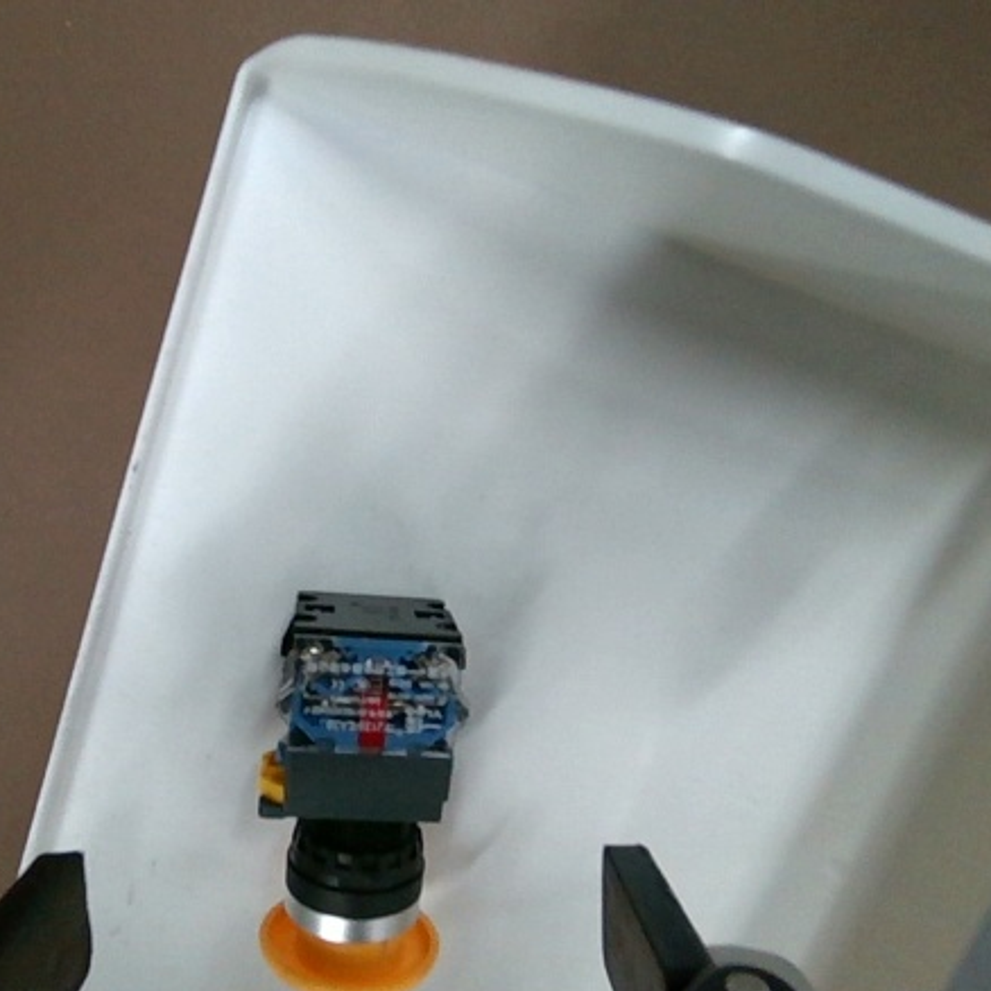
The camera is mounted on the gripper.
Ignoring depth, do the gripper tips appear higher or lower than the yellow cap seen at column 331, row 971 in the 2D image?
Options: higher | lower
higher
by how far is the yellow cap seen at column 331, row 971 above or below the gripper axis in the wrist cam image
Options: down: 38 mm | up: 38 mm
down: 38 mm
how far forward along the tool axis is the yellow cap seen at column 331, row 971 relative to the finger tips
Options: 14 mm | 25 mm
25 mm
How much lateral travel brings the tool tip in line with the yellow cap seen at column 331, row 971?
Left: 5 mm
